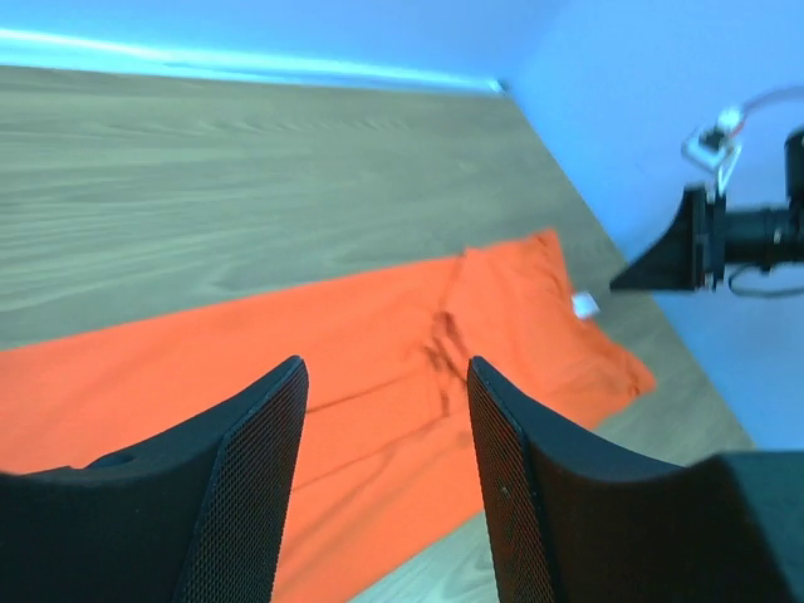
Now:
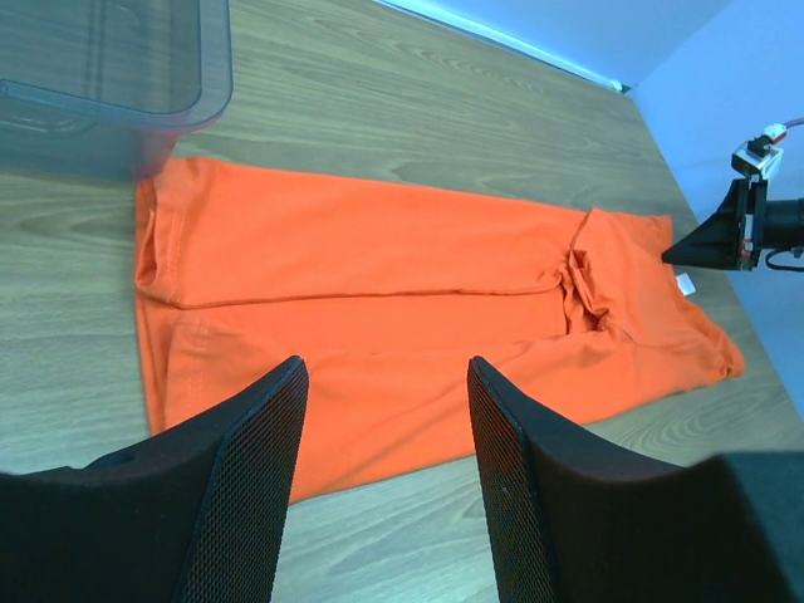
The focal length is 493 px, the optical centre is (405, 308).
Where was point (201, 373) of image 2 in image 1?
out of view
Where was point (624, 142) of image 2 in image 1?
[506, 152]
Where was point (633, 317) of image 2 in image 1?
[522, 366]
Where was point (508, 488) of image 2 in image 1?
on the gripper
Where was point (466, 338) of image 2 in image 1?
[320, 463]
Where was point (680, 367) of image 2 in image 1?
[581, 406]
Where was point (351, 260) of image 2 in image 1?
[165, 419]
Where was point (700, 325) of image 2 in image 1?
[601, 347]
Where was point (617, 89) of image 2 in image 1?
[495, 91]
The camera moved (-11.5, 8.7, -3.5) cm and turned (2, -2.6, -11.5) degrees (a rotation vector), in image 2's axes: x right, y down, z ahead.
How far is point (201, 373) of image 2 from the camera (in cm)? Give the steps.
Same point in image 1: out of view, so can't triangulate
Depth ≈ 26.5 cm
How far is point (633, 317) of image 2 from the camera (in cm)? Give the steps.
Same point in image 1: (522, 366)
Lens distortion: small
Without the rotation = (522, 366) rotated by (-2, 2.6, 11.5) degrees = (531, 409)
Disparity in x = 531 − 633 = -102 px
Pixels from centre = 531 − 405 = 126 px
Depth = (focal length × move right − pixels from centre × move ahead) / disparity = (493 × (-11.5) − 126 × (-3.5)) / (-102) = (-5669.5 − (-441)) / (-102) = -5228.5 / (-102) = 51.3 cm
